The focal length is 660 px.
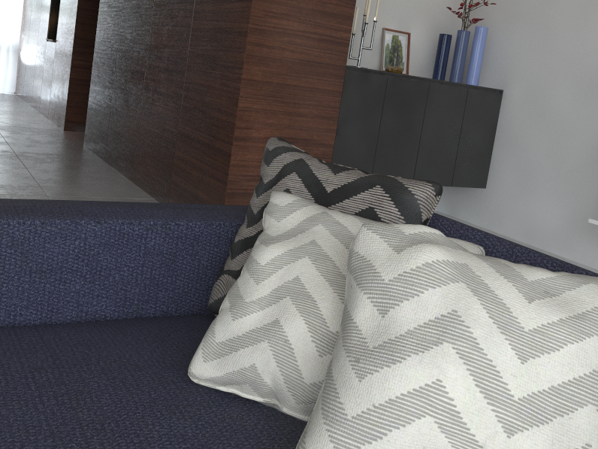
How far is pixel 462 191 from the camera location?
4141mm

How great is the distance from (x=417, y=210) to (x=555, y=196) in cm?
255

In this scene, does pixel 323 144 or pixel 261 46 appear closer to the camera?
pixel 261 46

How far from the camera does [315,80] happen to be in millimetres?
3117

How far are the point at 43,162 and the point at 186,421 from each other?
3.86 meters

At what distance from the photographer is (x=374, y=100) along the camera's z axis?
337 centimetres

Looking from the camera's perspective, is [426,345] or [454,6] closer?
[426,345]

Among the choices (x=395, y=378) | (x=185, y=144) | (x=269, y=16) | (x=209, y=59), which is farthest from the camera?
(x=185, y=144)

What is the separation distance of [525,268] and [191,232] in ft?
2.34

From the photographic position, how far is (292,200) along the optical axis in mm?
1259

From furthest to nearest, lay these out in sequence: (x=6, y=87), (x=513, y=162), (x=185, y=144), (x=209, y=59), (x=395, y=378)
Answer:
1. (x=6, y=87)
2. (x=513, y=162)
3. (x=185, y=144)
4. (x=209, y=59)
5. (x=395, y=378)

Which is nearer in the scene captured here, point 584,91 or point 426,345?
point 426,345

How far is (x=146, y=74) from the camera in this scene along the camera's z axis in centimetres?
407

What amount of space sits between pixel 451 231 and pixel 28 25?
27.4 feet

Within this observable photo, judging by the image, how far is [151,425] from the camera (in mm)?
968

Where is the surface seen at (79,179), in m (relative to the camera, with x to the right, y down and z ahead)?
(-1.37, -0.28, 4.08)

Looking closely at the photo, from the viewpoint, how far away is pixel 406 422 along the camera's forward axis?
0.84 metres

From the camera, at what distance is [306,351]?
103 centimetres

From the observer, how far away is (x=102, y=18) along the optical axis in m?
5.04

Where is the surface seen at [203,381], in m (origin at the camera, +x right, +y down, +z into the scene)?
(-0.15, 0.24, 1.08)

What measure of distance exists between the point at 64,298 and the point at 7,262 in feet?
0.44

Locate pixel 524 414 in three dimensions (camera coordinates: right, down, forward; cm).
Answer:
(27, 22, 84)

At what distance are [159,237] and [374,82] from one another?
2207 mm
